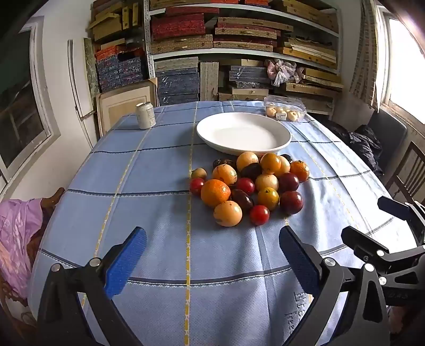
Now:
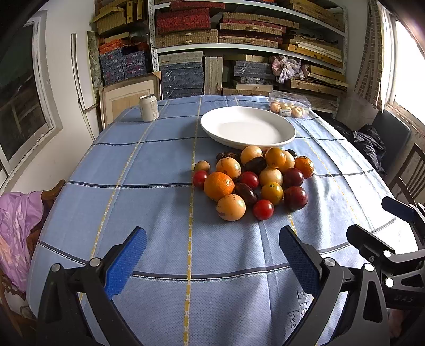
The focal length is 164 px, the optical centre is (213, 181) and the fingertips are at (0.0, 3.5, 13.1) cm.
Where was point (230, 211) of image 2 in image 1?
[227, 217]
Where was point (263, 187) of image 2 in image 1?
[259, 193]
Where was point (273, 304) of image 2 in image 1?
[271, 306]
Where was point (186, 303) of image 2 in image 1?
[186, 308]
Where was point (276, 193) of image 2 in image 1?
[271, 198]
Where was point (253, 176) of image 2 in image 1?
[249, 182]
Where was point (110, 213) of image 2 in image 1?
[109, 221]
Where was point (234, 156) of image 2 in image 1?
[230, 162]
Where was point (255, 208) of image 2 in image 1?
[251, 213]
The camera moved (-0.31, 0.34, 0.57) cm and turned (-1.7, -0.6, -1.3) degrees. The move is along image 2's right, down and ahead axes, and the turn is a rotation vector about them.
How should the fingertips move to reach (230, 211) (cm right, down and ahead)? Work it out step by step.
In image 1: (227, 217)
Lens distortion: small
With the camera's turn undone = (227, 217) rotated by (1.7, 0.6, 1.3) degrees = (228, 212)
Parallax in x = 228 - 230 = -2 px, too small to triangulate
Depth ≈ 22.0 cm
Right of the camera = (x - centre x) · depth / focal length = (230 - 213) · 22.0 / 164 = 2.3 cm
Down from the camera = (y - centre y) · depth / focal length = (211 - 181) · 22.0 / 164 = 4.0 cm
Offset = (right, down, depth) - fingertips = (2.3, 4.0, 22.0) - (0.0, 3.5, 13.1) = (2.3, 0.5, 8.9) cm
Is that point where the fingertips would close? no
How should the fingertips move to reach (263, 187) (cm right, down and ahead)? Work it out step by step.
In image 1: (259, 193)
Lens distortion: small
With the camera's turn undone = (259, 193) rotated by (1.7, 0.6, 1.3) degrees = (261, 189)
Parallax in x = 261 - 263 = -2 px, too small to triangulate
Depth ≈ 24.9 cm
Right of the camera ≈ 7.9 cm
Down from the camera ≈ 1.0 cm
Offset = (right, down, depth) - fingertips = (7.9, 1.0, 24.9) - (0.0, 3.5, 13.1) = (7.9, -2.5, 11.8) cm
Is that point where the fingertips would close? no
